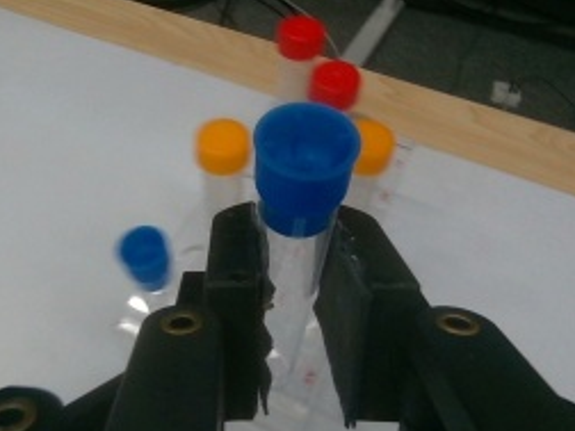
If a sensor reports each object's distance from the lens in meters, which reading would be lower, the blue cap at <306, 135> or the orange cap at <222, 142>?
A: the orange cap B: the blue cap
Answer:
B
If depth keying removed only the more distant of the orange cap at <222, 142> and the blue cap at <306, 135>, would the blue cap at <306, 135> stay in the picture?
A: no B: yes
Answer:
B
